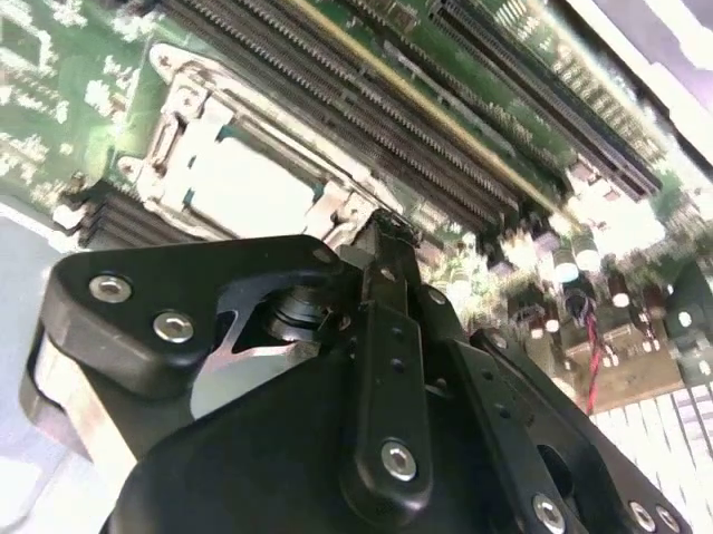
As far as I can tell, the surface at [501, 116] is 14 centimetres from the camera.
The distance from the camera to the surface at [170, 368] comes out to 7 centimetres.
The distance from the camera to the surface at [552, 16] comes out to 11 centimetres.
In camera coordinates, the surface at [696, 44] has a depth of 6 centimetres.
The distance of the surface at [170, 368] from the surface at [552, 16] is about 12 centimetres.
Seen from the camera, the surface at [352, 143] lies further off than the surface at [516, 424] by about 7 centimetres.
